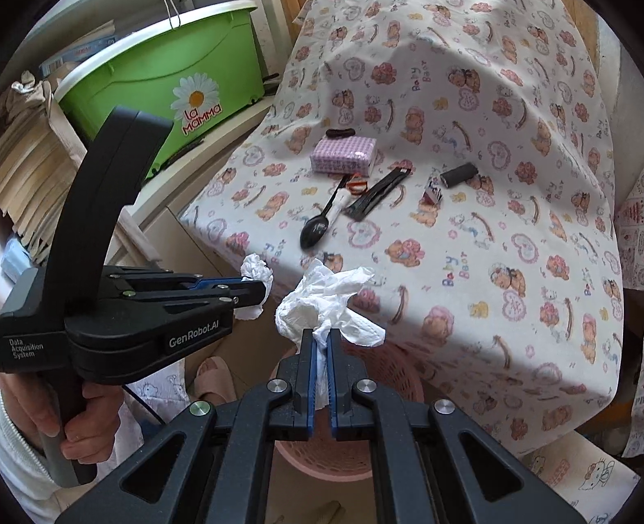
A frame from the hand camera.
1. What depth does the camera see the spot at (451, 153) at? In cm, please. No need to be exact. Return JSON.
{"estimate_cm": 26}
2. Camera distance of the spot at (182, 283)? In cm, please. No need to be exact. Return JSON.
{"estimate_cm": 16}
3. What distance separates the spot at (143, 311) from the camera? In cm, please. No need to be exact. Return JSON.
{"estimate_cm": 8}
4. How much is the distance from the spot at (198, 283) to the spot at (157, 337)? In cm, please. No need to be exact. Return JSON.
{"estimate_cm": 9}
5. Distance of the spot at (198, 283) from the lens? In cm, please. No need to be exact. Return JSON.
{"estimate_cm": 16}
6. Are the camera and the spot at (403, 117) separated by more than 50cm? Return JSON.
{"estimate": false}
